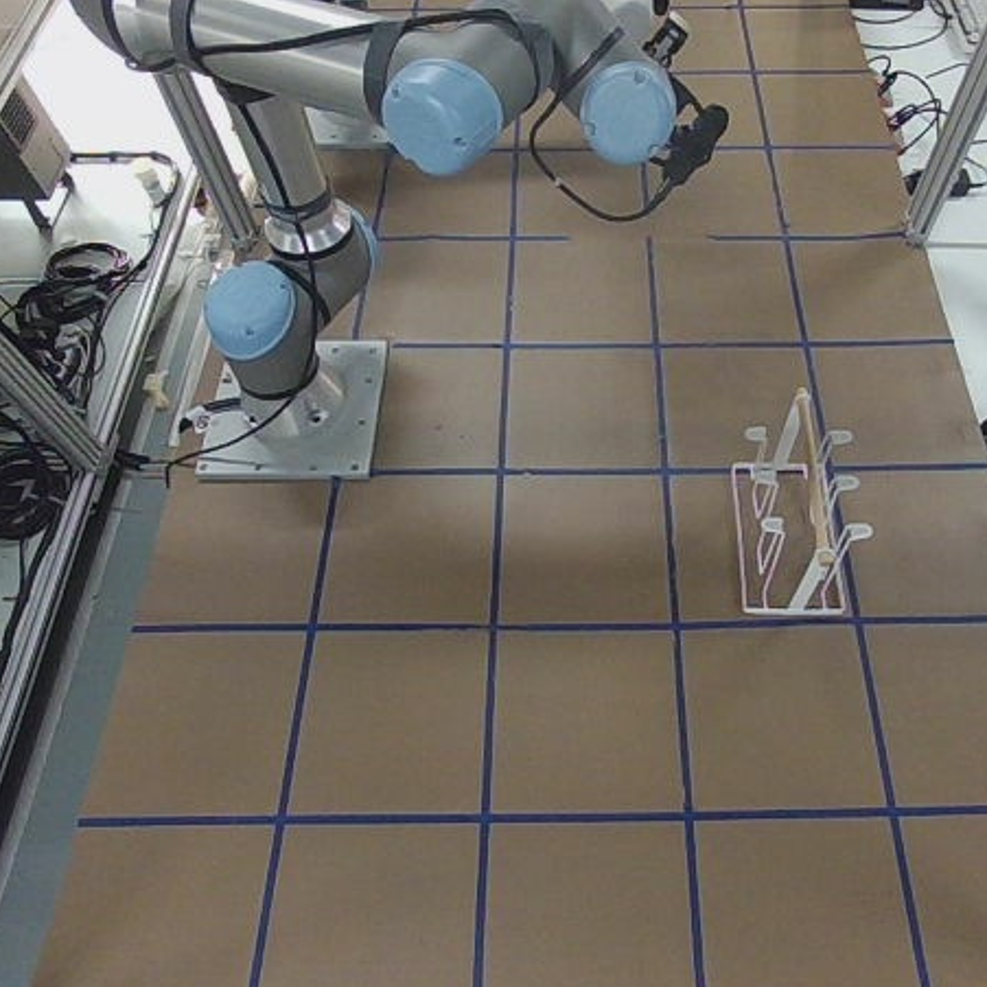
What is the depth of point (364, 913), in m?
0.897
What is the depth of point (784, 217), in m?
1.444
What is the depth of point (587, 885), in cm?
90.9
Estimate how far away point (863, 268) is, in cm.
138.1
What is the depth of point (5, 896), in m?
1.646
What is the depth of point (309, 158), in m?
0.974
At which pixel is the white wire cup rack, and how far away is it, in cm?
(793, 543), 111.3 cm
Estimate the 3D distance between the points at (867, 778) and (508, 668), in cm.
45.4
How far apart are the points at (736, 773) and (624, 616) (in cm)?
24.0
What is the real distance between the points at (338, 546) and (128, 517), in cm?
125.0
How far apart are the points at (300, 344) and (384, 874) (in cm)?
67.1
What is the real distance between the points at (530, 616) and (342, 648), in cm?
24.8
